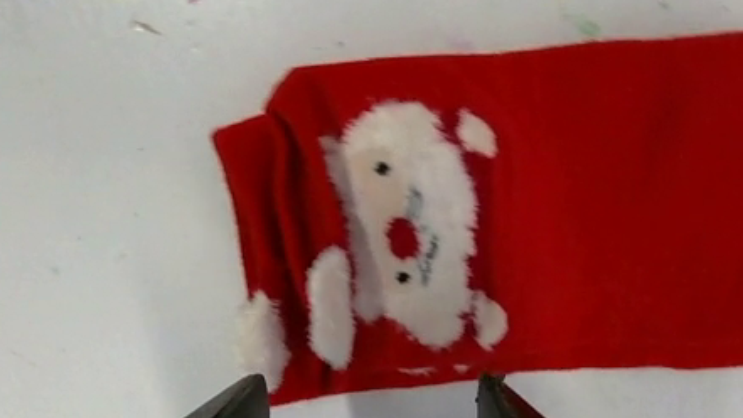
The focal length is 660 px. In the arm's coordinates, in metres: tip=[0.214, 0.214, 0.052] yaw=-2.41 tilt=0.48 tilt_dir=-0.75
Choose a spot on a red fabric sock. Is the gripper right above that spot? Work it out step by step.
Red fabric sock: pixel (684, 203)
Going straight down, the gripper lands at: (379, 330)
Error right in the image ≈ 0.077 m
Error up in the image ≈ 0.035 m
Image right, in the arm's axes = (cos(yaw), sin(yaw)) = (cos(-2.41), sin(-2.41)) = (-0.744, -0.668)
Image up, in the arm's axes = (-sin(yaw), cos(yaw)) = (0.668, -0.744)
Move = error right * image right + error up * image up = 0.077 * (-0.744, -0.668) + 0.035 * (0.668, -0.744) = (-0.034, -0.077) m
New position = tip + move = (0.214, 0.214) + (-0.034, -0.077) = (0.180, 0.137) m
Length of the move = sqrt((-0.034)^2 + (-0.077)^2) = 0.084 m
Lined up (within 0.02 m)? 0.084 >= 0.02, so no
